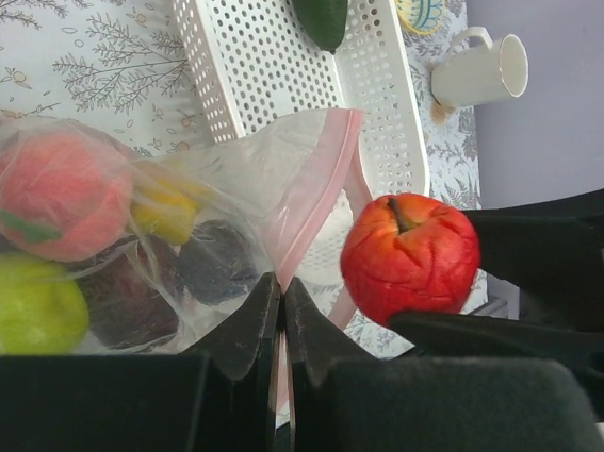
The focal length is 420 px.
[request] Where in the image can you see a pink fruit?
[reply] [58, 195]
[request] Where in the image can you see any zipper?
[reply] no zipper in view
